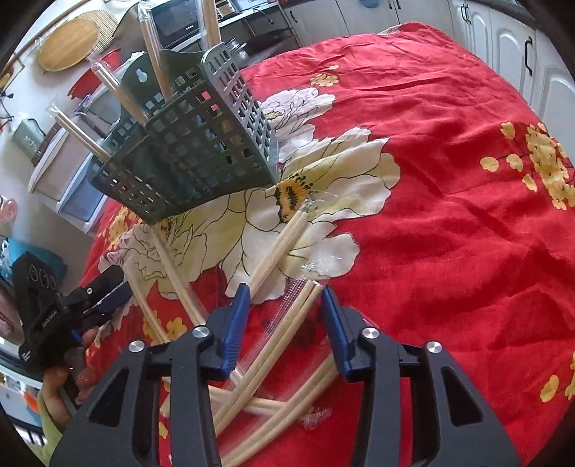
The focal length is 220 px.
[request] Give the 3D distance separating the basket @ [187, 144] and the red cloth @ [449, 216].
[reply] ~7.3 inches
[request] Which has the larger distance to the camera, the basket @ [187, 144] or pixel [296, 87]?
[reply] pixel [296, 87]
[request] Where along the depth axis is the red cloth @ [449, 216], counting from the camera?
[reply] ~4.2 inches
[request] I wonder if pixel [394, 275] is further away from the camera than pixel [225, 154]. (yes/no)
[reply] no
